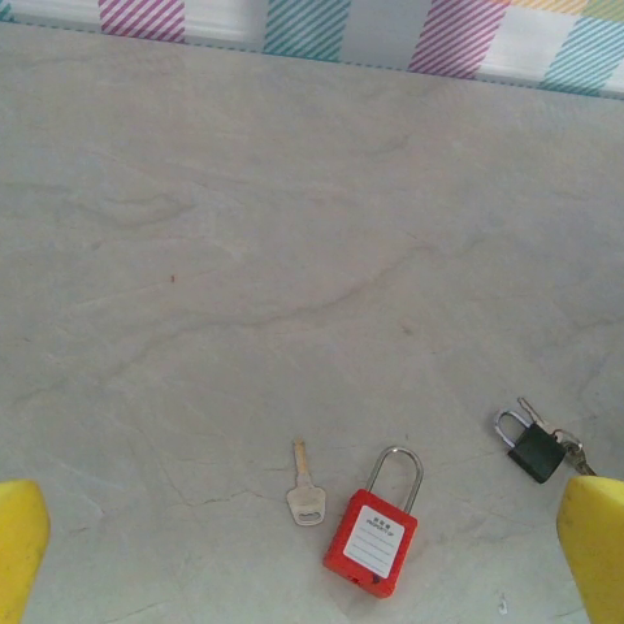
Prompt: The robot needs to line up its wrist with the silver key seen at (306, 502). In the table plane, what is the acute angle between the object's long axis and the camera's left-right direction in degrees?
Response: 87

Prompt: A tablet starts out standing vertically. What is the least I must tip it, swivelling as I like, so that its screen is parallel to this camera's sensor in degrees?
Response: 55

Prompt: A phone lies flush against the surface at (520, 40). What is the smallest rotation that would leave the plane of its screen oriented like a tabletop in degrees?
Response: 87

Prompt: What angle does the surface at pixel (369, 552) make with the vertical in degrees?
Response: 88

